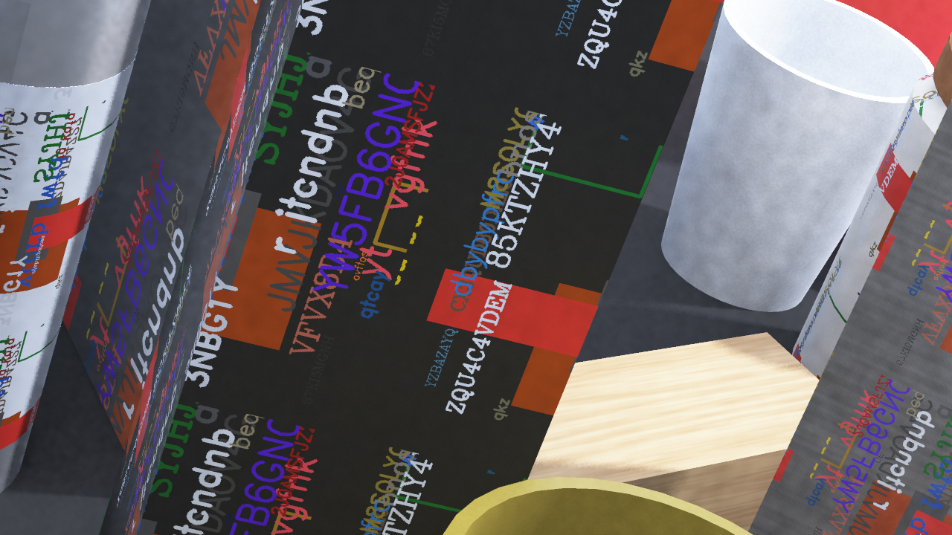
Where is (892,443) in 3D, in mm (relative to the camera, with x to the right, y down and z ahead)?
(92, 39, 551)

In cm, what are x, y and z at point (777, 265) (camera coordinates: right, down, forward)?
(8.9, -0.1, 73.6)

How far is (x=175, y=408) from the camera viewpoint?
44.8 centimetres

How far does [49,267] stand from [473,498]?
0.12 m

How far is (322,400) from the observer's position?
1.468ft

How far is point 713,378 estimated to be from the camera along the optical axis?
0.64m

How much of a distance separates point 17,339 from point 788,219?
272 millimetres

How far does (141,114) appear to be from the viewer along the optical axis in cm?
58.5

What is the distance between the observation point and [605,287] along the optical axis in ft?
1.44

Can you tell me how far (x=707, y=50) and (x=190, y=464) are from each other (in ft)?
1.58

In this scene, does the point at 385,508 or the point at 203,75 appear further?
the point at 203,75

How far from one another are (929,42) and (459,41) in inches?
16.47

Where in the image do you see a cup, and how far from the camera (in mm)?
(784, 146), 711 mm

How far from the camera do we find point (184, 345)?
46.1cm

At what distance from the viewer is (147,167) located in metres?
0.58

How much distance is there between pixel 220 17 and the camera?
0.55 m

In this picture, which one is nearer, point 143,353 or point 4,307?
point 4,307
